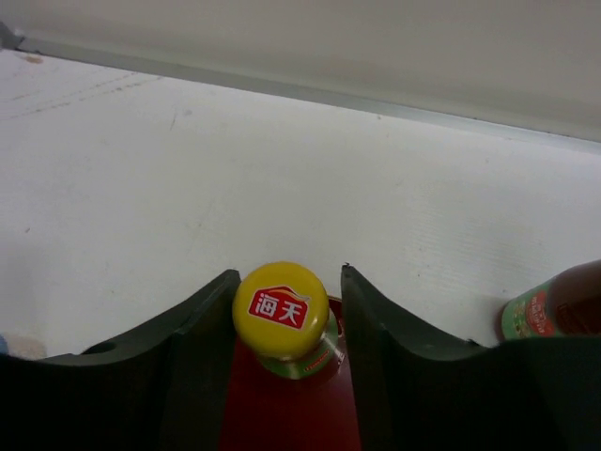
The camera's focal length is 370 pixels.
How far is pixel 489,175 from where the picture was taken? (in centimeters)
roughly 36 cm
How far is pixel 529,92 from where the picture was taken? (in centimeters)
roughly 35 cm
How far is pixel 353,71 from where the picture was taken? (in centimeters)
roughly 40 cm
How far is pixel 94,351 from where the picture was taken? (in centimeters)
roughly 7 cm
